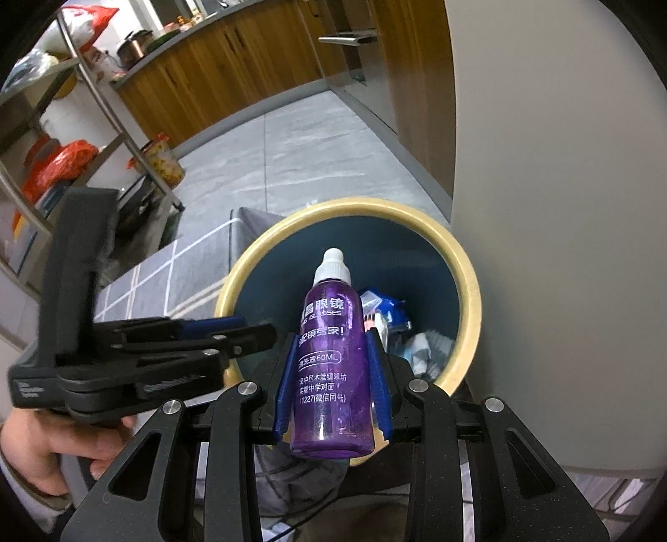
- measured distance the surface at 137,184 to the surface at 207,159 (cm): 54
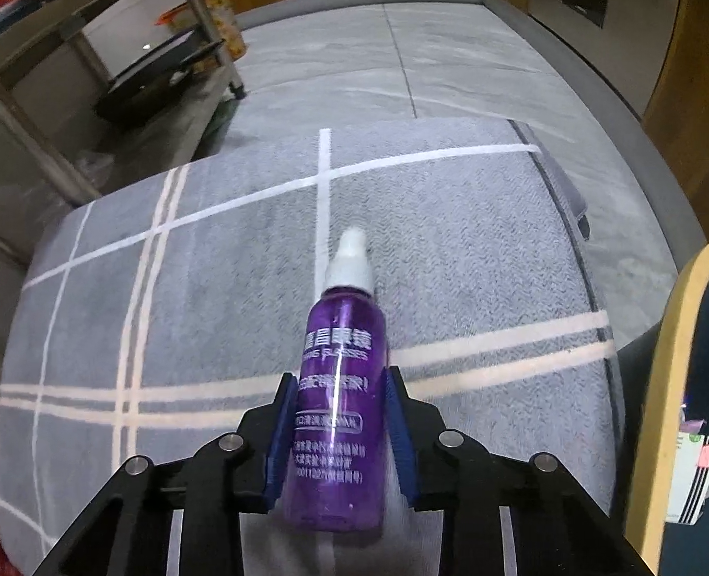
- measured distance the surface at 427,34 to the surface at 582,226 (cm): 89
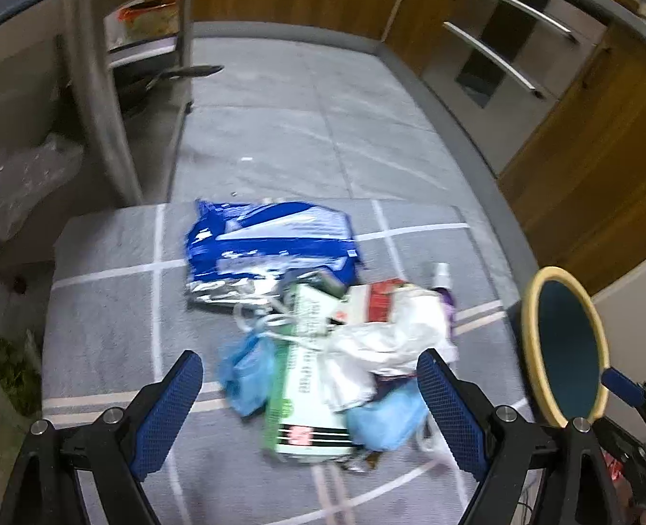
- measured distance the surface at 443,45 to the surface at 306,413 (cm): 122
